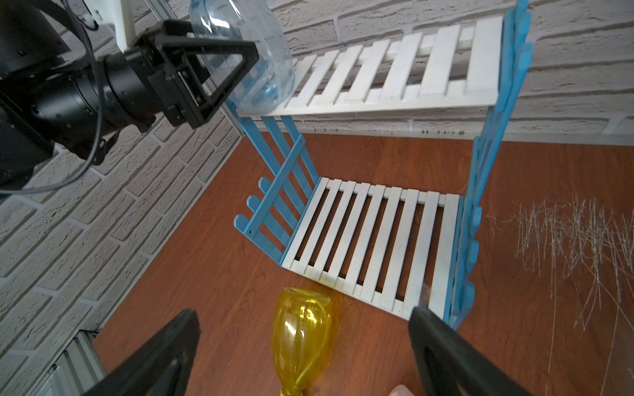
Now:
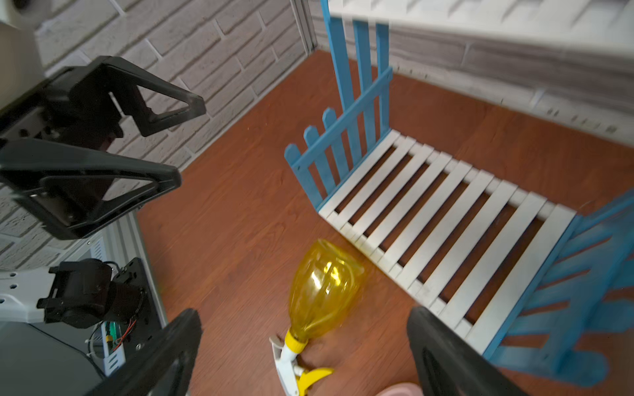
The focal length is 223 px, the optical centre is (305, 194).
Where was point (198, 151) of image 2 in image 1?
[155, 251]
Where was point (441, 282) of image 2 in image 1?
[394, 285]
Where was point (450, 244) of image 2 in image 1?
[391, 250]
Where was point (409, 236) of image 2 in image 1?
[359, 257]
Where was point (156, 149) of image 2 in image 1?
[108, 264]
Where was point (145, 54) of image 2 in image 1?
[88, 178]
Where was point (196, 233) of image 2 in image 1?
hidden
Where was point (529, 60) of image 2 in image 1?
hidden
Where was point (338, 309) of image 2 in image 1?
[320, 347]
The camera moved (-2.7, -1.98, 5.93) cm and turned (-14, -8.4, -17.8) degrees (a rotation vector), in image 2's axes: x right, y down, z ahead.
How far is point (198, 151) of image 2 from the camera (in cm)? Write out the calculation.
Match in image 1: (155, 251)
Lens distortion: small
Corrected for the turn = (155, 251) rotated by (14, 8.4, 17.8) degrees = (198, 155)
Disparity in y = 155 - 151 = 4 px, too small to triangulate
Depth ≈ 70.7 cm
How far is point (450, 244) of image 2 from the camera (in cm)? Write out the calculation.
Match in image 1: (391, 250)
Lens distortion: small
Corrected for the turn = (391, 250) rotated by (14, 8.4, 17.8) degrees = (412, 226)
Disparity in x = 412 - 450 = -38 px
Pixels from centre = 412 - 305 = 107 px
Depth = (focal length · move right - pixels from centre · move ahead) / disparity = (223 · (-2.7) - 107 · 5.93) / (-38) = (-602.1 - 634.51) / (-38) = -1236.61 / (-38) = 32.5 cm
